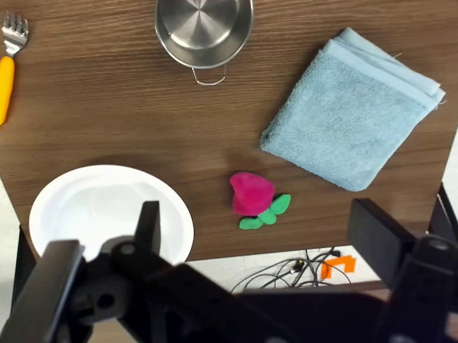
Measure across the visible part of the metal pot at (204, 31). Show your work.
Actual size ≈ 9.2 cm
Edge pixels: (160, 42), (245, 42)
Size in the image = 245 - 160 = 85 px
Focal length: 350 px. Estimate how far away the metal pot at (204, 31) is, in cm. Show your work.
Distance = focal length · actual size / size in the image = 350 · 9.2 / 85 = 37.9 cm
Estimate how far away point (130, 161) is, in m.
0.481
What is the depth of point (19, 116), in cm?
44.1
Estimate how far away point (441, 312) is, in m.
0.080
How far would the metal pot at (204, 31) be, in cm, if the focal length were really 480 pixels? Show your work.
Distance = focal length · actual size / size in the image = 480 · 9.2 / 85 = 52.0 cm
